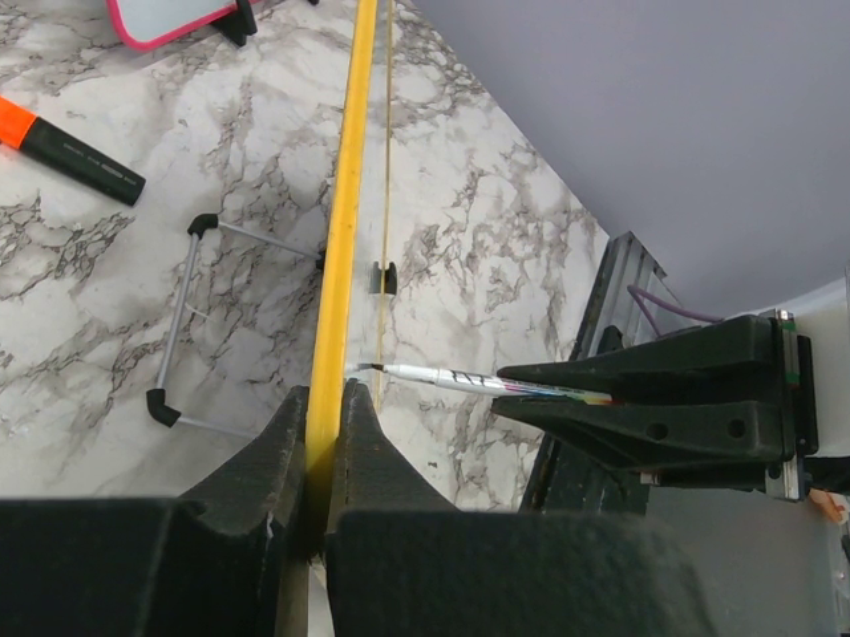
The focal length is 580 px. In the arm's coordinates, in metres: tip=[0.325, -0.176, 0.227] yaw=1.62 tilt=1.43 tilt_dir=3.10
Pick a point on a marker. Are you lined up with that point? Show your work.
Marker: pixel (534, 390)
Where the gripper would land, going straight down: (123, 532)
Gap right in the image ~ 0.161 m
Gap up in the image ~ 0.062 m
Image right, in the arm's axes = (cos(yaw), sin(yaw)) = (cos(1.62), sin(1.62)) = (-0.049, 0.999)
Image up, in the arm's axes = (-sin(yaw), cos(yaw)) = (-0.999, -0.049)
Move = gap right * image right + gap up * image up = 0.161 * (-0.049, 0.999) + 0.062 * (-0.999, -0.049) = (-0.070, 0.158) m
New position = tip + move = (0.325, -0.176) + (-0.070, 0.158) = (0.255, -0.018) m
Length of the move = sqrt((-0.070)**2 + 0.158**2) = 0.173 m
Lined up (within 0.02 m)? 0.173 >= 0.02, so no
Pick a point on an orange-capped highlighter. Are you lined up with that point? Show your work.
Orange-capped highlighter: pixel (7, 122)
Where the gripper would land, going straight down: (123, 532)
Gap right in the image ~ -0.116 m
Gap up in the image ~ 0.218 m
Image right, in the arm's axes = (cos(yaw), sin(yaw)) = (cos(1.62), sin(1.62)) = (-0.049, 0.999)
Image up, in the arm's axes = (-sin(yaw), cos(yaw)) = (-0.999, -0.049)
Move = gap right * image right + gap up * image up = -0.116 * (-0.049, 0.999) + 0.218 * (-0.999, -0.049) = (-0.212, -0.127) m
New position = tip + move = (0.325, -0.176) + (-0.212, -0.127) = (0.113, -0.303) m
Length of the move = sqrt((-0.212)**2 + (-0.127)**2) = 0.247 m
Lined up (within 0.02 m)? 0.247 >= 0.02, so no
